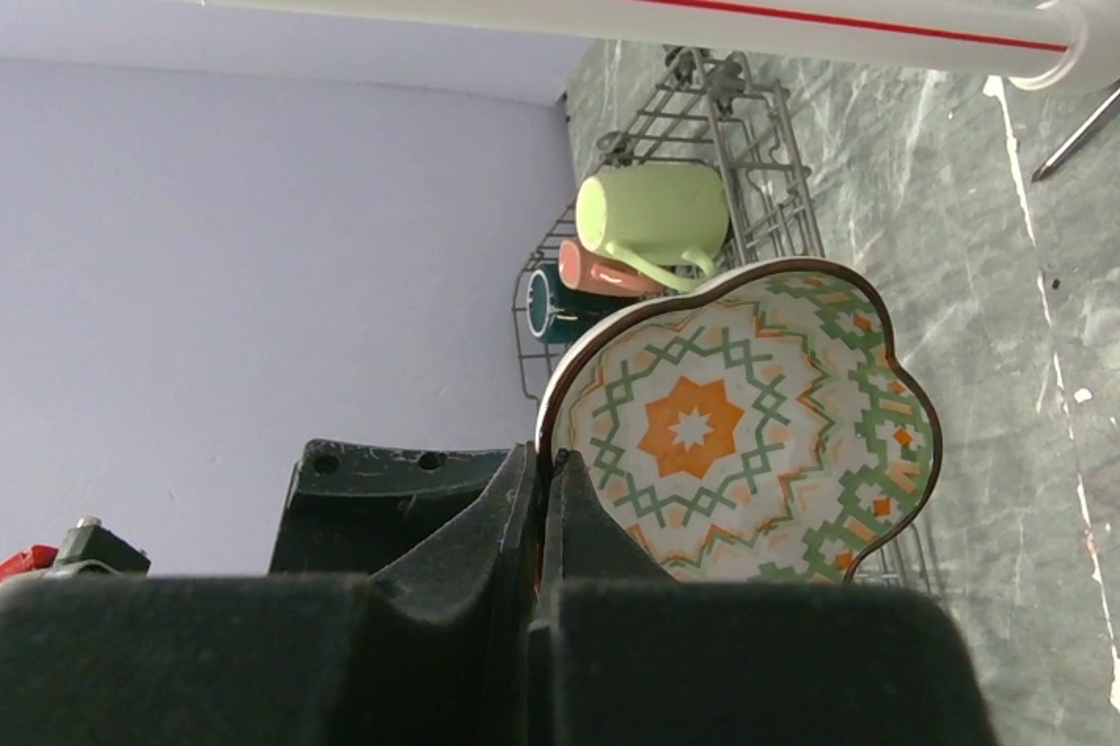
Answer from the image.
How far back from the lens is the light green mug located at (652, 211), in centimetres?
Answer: 51.7
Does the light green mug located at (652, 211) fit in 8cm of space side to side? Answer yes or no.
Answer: No
